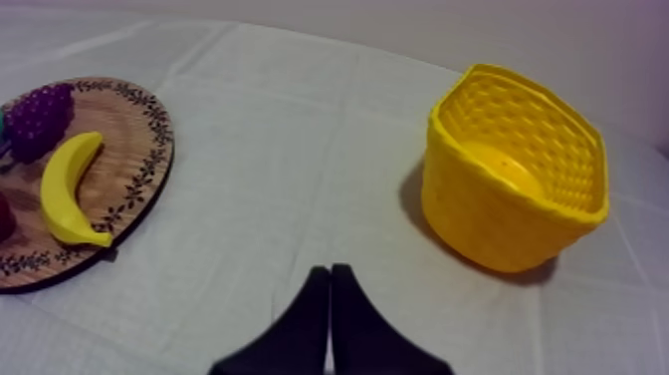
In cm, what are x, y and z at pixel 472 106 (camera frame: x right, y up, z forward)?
(15.1, 9.9, 43.7)

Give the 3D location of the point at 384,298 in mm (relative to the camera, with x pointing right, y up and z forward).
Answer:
(31, -87, 301)

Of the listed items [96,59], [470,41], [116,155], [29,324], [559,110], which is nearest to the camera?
[29,324]

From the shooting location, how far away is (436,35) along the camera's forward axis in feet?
1.957

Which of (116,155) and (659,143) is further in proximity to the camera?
(659,143)

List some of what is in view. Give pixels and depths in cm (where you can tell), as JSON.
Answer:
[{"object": "board", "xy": [129, 130], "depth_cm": 36.5}, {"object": "basket", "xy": [513, 170]}, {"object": "grapes", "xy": [38, 118], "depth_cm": 30.4}]

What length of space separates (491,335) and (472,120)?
0.867 ft

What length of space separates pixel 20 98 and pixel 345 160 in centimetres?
43.6

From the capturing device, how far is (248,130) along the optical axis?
1.342 feet

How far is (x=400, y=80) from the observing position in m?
0.554

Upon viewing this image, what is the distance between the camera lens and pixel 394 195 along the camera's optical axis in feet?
1.258

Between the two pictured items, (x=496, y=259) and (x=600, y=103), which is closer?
(x=496, y=259)

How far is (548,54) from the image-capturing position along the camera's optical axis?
0.586m

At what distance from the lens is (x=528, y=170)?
453 mm

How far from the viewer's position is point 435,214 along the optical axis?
1.101 feet

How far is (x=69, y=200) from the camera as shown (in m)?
0.256

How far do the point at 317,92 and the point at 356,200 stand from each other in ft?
0.612

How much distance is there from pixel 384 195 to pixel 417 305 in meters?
0.120
